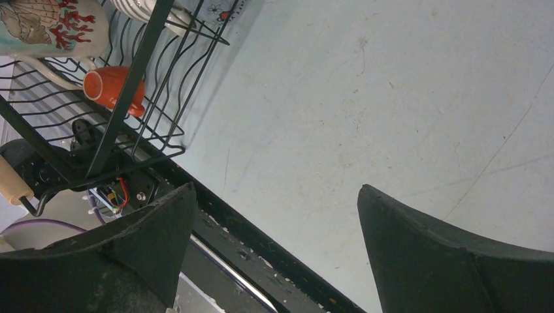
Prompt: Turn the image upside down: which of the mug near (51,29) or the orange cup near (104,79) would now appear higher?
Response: the orange cup

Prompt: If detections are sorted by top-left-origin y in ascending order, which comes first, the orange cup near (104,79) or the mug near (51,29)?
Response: the mug

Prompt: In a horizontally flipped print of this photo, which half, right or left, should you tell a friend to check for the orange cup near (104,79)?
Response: right

